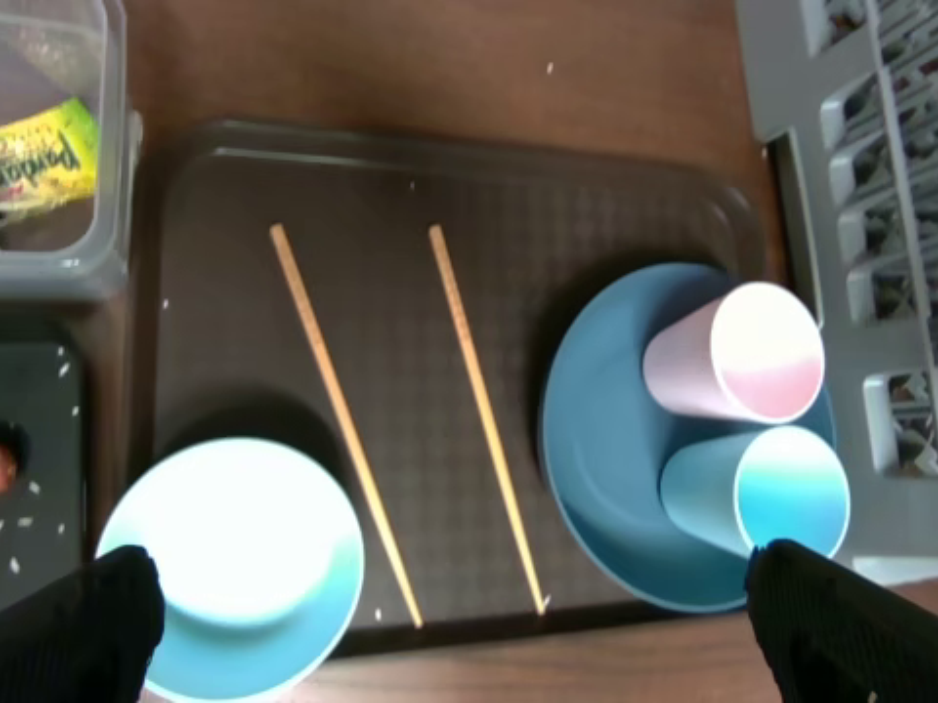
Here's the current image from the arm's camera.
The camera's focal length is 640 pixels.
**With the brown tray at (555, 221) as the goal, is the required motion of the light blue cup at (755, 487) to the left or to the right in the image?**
left

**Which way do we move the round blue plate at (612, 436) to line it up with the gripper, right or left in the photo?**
left

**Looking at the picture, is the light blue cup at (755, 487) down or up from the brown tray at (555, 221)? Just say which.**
down

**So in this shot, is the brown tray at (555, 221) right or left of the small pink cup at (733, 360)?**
left

